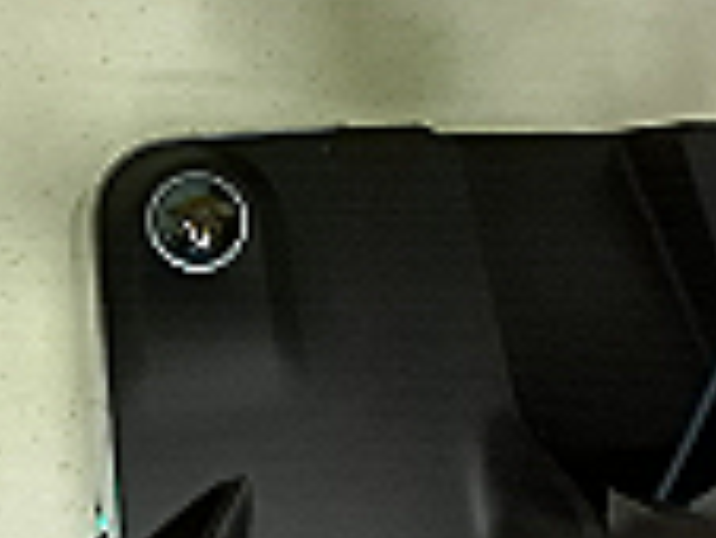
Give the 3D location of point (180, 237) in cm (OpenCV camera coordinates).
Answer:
(-9.3, -1.7, 29.8)

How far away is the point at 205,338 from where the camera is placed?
301 mm

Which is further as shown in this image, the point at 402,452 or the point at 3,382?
the point at 3,382

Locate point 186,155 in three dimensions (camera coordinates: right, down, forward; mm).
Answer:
(-94, -63, 311)

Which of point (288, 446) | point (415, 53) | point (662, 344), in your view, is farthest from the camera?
point (415, 53)

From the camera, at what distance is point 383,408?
31.7 centimetres

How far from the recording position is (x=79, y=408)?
0.543 metres

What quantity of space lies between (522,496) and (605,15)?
74.7 cm

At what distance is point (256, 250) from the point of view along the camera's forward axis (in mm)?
318

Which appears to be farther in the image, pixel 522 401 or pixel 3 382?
pixel 3 382

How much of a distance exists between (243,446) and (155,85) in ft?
1.470

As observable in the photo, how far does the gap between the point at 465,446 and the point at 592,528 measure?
0.071 meters

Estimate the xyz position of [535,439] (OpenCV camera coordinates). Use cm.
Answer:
(9.8, 9.5, 32.4)

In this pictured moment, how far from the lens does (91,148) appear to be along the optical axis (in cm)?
57.3

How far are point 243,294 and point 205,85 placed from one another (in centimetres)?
39.0

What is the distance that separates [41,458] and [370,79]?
1.758 ft

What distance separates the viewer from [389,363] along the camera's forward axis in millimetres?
324

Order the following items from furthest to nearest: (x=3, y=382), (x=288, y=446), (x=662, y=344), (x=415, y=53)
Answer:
(x=415, y=53)
(x=3, y=382)
(x=662, y=344)
(x=288, y=446)

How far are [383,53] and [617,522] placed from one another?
22.91 inches

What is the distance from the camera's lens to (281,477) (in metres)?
0.297

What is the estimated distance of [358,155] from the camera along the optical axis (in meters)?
0.348

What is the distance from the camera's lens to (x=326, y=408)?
1.018 feet

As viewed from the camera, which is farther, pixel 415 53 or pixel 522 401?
pixel 415 53
